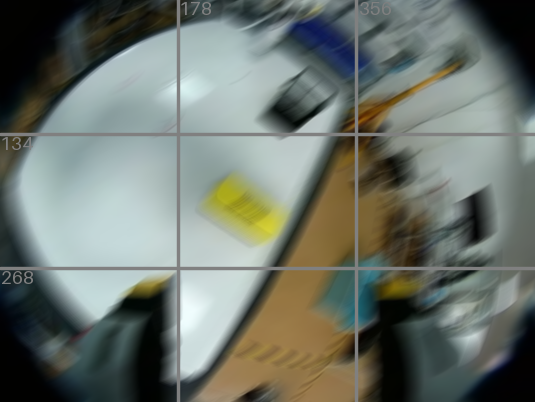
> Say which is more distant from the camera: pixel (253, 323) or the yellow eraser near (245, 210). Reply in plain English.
Pixel (253, 323), I'd say.
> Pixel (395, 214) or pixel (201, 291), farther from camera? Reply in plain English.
Pixel (395, 214) is farther.
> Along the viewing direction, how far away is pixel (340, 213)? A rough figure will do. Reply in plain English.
1502 mm, roughly.
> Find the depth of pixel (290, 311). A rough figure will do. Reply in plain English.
Looks like 1107 mm.
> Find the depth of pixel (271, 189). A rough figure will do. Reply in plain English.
That's 297 mm.
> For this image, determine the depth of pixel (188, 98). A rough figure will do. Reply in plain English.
Around 254 mm.
